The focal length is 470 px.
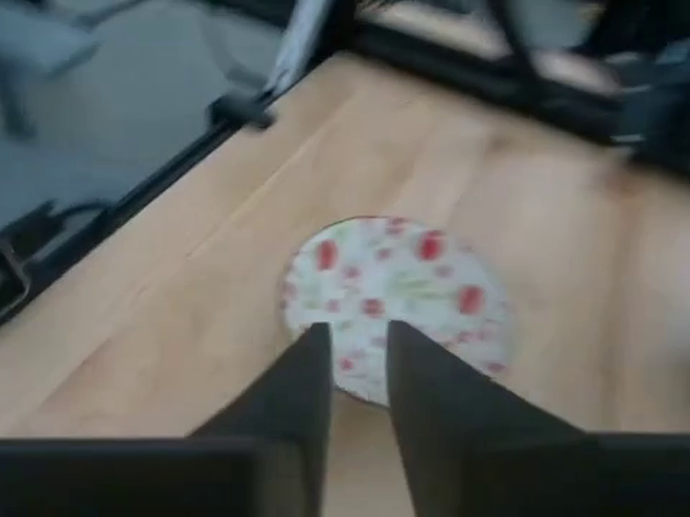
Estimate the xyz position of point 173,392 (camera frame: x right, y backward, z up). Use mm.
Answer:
(-92, -243, -72)

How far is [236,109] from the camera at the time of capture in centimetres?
40.2

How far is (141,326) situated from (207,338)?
39mm

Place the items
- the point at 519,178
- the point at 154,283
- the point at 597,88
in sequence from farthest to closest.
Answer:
the point at 597,88, the point at 519,178, the point at 154,283

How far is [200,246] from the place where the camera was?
12.18 inches

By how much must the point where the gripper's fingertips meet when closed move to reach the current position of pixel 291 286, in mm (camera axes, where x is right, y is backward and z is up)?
(-32, -126, 5)

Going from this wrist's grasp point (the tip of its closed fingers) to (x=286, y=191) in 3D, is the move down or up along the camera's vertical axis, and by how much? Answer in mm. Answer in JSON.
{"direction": "up", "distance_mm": 70}

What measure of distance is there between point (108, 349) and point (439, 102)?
37.2cm

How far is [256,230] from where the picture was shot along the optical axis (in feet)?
1.07

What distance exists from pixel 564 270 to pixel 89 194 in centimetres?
33.8

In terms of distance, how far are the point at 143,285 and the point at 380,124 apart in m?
0.26

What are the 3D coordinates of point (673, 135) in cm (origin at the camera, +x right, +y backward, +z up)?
(29.5, -43.6, 11.1)

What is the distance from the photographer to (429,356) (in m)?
0.09

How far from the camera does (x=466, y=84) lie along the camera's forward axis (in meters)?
0.47

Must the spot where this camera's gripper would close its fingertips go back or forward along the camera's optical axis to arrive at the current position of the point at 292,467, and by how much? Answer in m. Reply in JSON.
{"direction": "back", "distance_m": 0.069}

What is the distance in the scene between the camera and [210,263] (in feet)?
0.99

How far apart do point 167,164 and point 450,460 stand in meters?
0.34

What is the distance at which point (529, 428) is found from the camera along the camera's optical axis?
0.06 metres

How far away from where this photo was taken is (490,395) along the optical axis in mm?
72

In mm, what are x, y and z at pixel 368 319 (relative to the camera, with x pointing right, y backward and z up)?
(13, -275, -36)

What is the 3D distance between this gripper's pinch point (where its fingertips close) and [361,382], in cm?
11.2

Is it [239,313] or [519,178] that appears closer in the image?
[239,313]

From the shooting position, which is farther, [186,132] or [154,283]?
[186,132]

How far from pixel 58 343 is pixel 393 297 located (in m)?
0.19

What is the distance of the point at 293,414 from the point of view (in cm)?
6.3

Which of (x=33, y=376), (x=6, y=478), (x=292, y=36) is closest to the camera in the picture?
(x=6, y=478)

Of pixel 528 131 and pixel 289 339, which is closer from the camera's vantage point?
pixel 289 339
